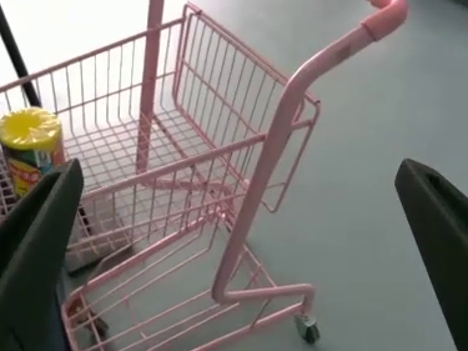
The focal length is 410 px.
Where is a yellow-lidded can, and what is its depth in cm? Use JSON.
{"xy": [28, 129], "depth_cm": 46.2}
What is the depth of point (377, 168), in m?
1.574
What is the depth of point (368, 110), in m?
1.827
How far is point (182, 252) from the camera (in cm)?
129.0
